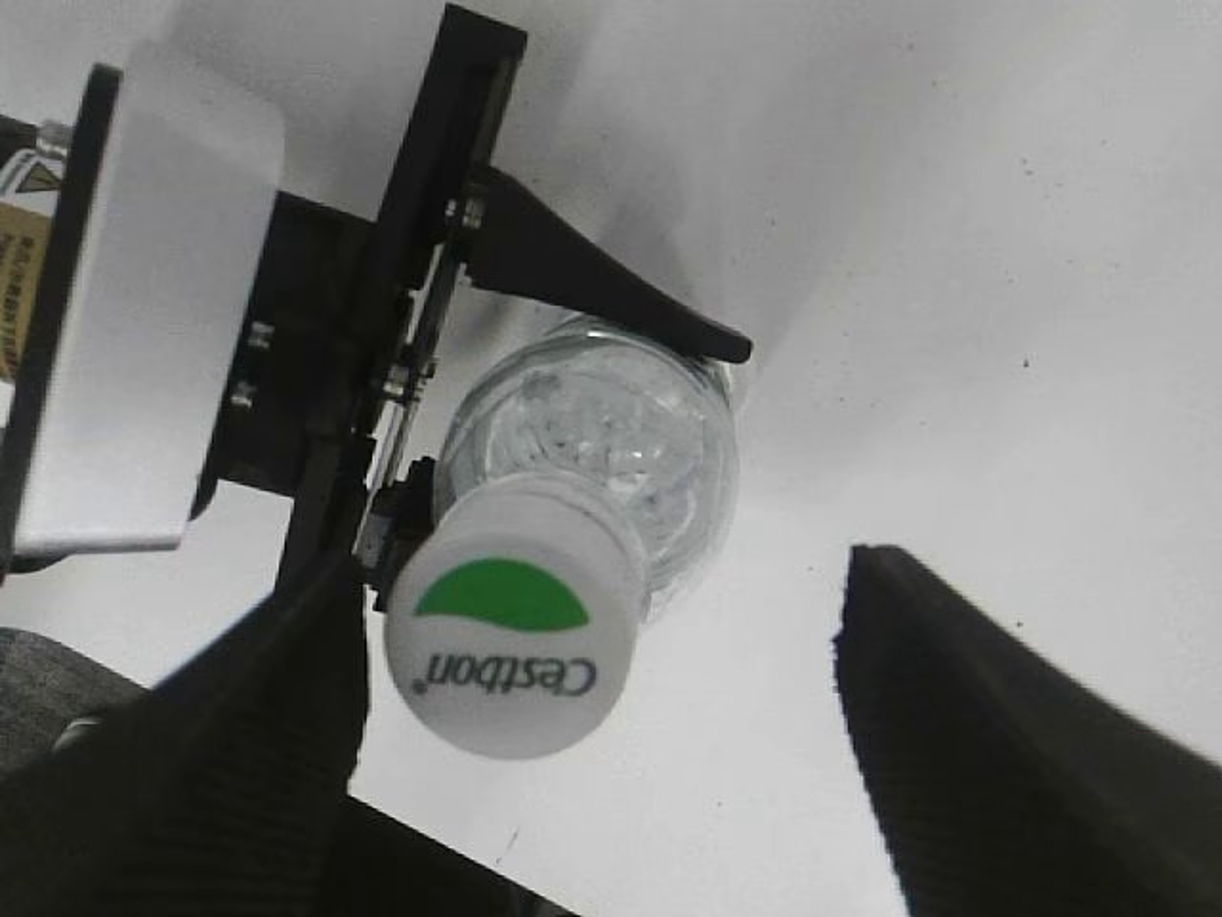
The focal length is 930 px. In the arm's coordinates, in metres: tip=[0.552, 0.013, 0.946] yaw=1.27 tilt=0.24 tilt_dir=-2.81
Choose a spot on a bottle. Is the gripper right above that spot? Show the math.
Bottle: pixel (621, 478)
Going straight down, the gripper lands at: (606, 619)
Gap right in the picture ≈ -0.003 m
Gap up in the picture ≈ 0.004 m
Picture right, in the arm's axes = (cos(yaw), sin(yaw)) = (cos(1.27), sin(1.27)) = (0.296, 0.955)
Picture up, in the arm's axes = (-sin(yaw), cos(yaw)) = (-0.955, 0.296)
Move = gap right * picture right + gap up * picture up = -0.003 * (0.296, 0.955) + 0.004 * (-0.955, 0.296) = (-0.005, -0.002) m
Target = tip + move = (0.552, 0.013) + (-0.005, -0.002) = (0.547, 0.011) m
Length of the move = sqrt((-0.005)^2 + (-0.002)^2) = 0.005 m
Lined up (within 0.02 m)? 0.005 < 0.02, so yes
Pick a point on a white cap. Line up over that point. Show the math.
White cap: pixel (516, 610)
Going straight down, the gripper lands at: (606, 619)
Gap right in the picture ≈ -0.009 m
Gap up in the picture ≈ 0.006 m
Picture right, in the arm's axes = (cos(yaw), sin(yaw)) = (cos(1.27), sin(1.27)) = (0.296, 0.955)
Picture up, in the arm's axes = (-sin(yaw), cos(yaw)) = (-0.955, 0.296)
Move = gap right * picture right + gap up * picture up = -0.009 * (0.296, 0.955) + 0.006 * (-0.955, 0.296) = (-0.008, -0.007) m
Target = tip + move = (0.552, 0.013) + (-0.008, -0.007) = (0.544, 0.006) m
Length of the move = sqrt((-0.008)^2 + (-0.007)^2) = 0.011 m
Lined up before moving (within 0.02 m)? 0.011 < 0.02, so yes
